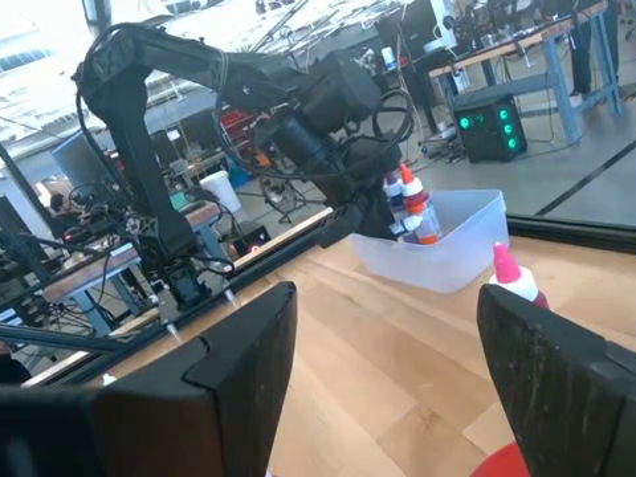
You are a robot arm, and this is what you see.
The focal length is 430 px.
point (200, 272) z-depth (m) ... 0.8
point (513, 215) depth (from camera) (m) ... 0.5
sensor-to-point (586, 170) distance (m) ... 2.6
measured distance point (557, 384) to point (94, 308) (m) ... 2.1
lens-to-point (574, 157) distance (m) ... 2.9
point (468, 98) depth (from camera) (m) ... 3.4
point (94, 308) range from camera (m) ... 1.9
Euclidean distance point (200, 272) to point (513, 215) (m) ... 0.5
